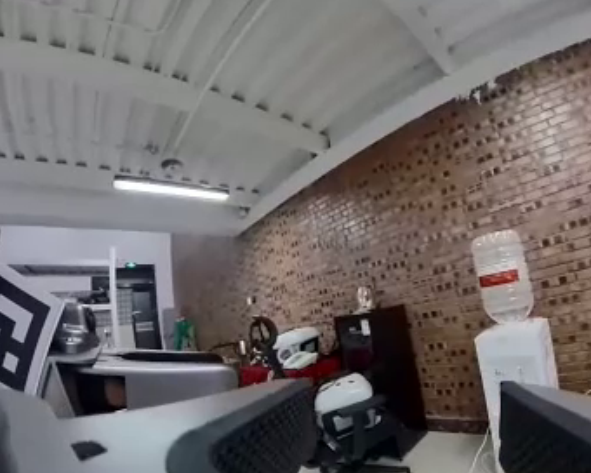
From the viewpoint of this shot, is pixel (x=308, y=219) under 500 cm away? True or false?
True
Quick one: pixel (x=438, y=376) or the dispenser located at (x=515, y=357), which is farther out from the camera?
Pixel (x=438, y=376), it's more distant.
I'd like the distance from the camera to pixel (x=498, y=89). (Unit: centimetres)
Somewhere near 129.6 cm.
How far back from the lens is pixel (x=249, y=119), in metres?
Roughly 2.308 m from the viewpoint.
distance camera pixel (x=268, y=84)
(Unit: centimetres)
The depth is 209.4 cm.
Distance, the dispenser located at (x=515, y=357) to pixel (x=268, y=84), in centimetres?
Looks like 247.7 cm.
